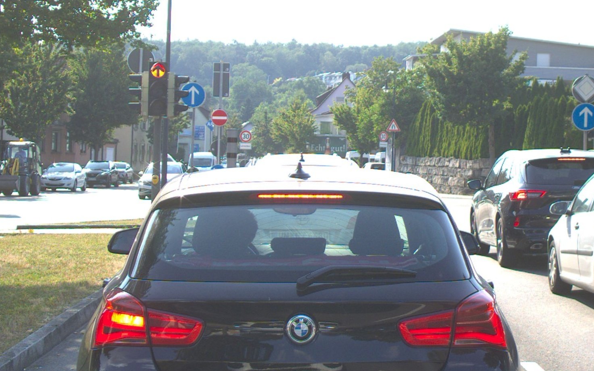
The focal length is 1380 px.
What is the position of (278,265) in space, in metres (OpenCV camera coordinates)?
(-0.07, 0.30, 5.15)

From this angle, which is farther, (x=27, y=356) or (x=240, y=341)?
(x=27, y=356)

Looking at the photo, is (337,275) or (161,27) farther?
(161,27)

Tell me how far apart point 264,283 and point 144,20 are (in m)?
12.7

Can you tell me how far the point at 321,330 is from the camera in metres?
4.93

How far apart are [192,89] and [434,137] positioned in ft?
158

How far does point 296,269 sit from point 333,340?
623 millimetres

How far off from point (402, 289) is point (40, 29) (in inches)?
460

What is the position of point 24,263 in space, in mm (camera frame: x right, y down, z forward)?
(-3437, 981, 17392)

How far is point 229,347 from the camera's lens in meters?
4.93

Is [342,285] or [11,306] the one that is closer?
[342,285]

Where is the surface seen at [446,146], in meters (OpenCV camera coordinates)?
(8.23, -2.15, 75.75)

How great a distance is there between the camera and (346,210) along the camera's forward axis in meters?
5.33

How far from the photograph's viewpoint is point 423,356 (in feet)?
16.4

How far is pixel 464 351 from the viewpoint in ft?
16.3

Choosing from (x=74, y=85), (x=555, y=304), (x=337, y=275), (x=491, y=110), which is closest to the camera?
(x=337, y=275)

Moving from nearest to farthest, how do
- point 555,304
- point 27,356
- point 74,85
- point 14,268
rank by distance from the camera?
point 27,356 < point 555,304 < point 14,268 < point 74,85

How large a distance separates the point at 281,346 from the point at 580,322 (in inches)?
325

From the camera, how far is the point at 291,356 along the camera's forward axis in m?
4.87

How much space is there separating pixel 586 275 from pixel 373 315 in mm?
9476

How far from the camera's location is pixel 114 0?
16603 millimetres

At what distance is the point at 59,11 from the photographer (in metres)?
16.9

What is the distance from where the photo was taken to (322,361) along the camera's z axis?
4.89m
